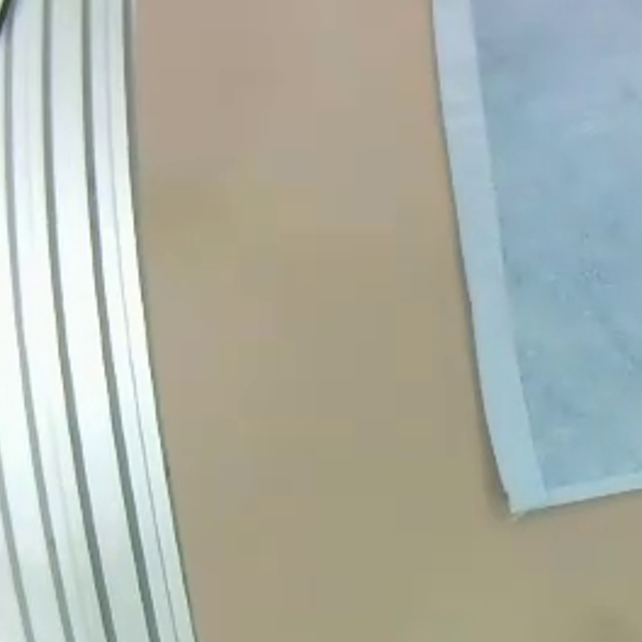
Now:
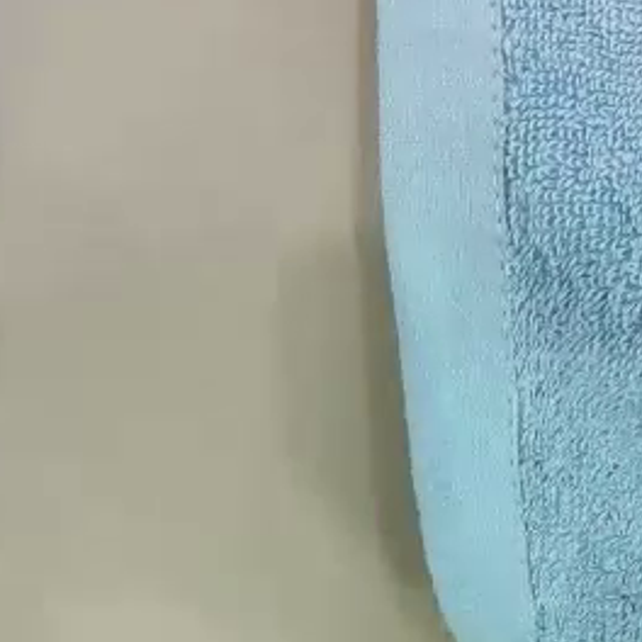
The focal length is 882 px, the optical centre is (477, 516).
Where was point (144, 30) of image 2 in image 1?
[379, 208]
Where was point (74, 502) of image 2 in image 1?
[354, 384]
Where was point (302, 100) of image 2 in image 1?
[437, 231]
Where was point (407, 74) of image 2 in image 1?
[472, 219]
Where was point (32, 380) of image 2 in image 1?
[339, 336]
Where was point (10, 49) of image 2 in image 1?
[326, 214]
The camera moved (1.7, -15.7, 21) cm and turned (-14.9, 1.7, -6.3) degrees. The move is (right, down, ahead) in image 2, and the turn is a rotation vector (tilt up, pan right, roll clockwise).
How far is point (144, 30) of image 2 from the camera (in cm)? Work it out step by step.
Match in image 1: (379, 208)
Lens distortion: too large to triangulate
Depth ≈ 11.3 cm
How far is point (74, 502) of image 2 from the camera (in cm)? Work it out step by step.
Match in image 1: (354, 384)
Lens distortion: too large to triangulate
Depth ≈ 14.2 cm
